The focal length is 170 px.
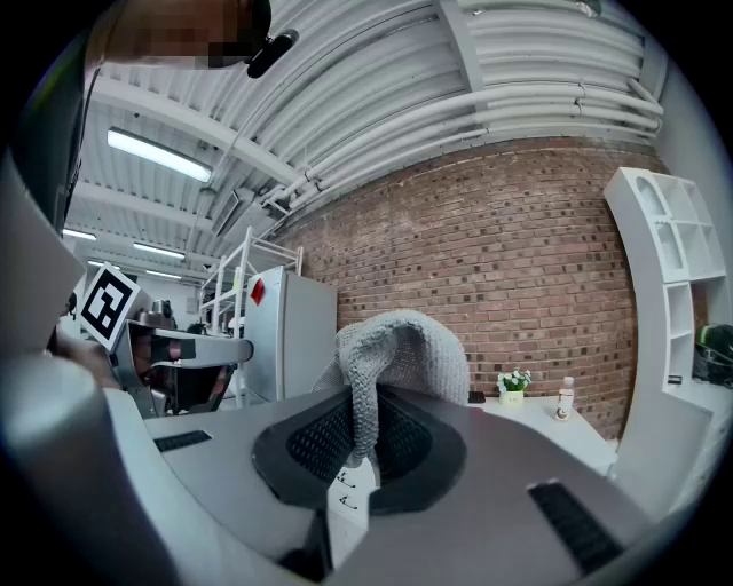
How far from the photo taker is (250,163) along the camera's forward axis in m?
1.274

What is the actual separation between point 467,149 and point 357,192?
42.26 inches

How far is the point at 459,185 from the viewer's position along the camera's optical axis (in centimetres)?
104.2

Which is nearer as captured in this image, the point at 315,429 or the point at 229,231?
the point at 315,429

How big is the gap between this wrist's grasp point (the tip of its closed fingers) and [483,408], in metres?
0.952

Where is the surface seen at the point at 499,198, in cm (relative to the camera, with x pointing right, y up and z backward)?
(88.5, 66.6, -88.6)

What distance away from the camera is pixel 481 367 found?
0.858m

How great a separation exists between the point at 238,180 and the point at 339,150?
59.05 inches

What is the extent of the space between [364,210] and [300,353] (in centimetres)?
131.0

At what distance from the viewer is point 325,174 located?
1.427m

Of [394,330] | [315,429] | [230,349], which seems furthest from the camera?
[230,349]

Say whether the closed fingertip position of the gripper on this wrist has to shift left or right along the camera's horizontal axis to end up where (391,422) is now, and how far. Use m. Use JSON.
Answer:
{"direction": "right", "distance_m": 0.020}

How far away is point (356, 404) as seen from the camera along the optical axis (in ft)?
0.288

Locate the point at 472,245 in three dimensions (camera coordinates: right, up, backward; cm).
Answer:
(66.9, 33.5, -97.2)

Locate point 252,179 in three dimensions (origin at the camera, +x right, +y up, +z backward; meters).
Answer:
(-1.441, 1.498, -1.670)

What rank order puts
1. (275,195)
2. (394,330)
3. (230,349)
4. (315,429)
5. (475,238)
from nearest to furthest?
1. (315,429)
2. (394,330)
3. (230,349)
4. (475,238)
5. (275,195)

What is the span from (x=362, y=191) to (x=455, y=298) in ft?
4.322

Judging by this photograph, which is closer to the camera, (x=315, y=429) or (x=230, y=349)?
(x=315, y=429)

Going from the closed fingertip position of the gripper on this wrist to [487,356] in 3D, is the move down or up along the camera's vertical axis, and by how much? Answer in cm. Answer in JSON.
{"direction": "down", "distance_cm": 28.6}

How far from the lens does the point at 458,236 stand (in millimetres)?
1024

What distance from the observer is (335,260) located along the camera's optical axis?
158.5 cm

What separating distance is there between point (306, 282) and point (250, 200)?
5.382ft

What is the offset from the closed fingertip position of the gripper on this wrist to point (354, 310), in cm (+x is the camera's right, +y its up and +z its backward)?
(-9.7, -5.0, -128.2)

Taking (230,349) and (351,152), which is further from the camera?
(351,152)

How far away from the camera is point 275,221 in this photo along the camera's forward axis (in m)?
2.032

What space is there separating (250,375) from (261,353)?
0.284m

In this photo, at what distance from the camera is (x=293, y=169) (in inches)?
63.52
